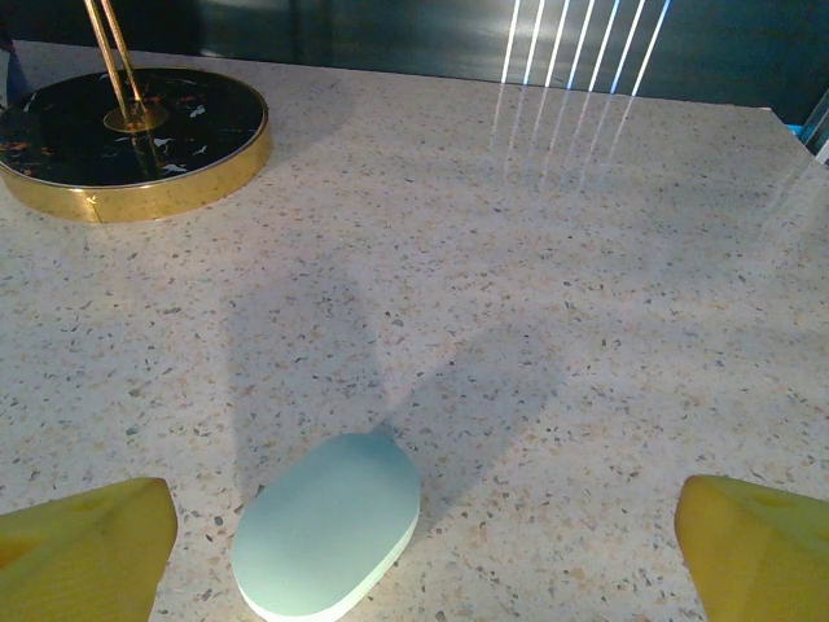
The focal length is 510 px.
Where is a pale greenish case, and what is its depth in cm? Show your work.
Pixel: (324, 531)
Opposite edges: (277, 480), (378, 581)
Apparent size = sqrt((378 - 277)^2 + (581 - 480)^2) = 143 px
True size: about 4.1 cm
Distance from the camera = focal length * true size / apparent size = 510 * 4.1 / 143 = 14.6 cm
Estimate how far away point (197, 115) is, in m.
0.309
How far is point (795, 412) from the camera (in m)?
0.212
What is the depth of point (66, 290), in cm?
23.1
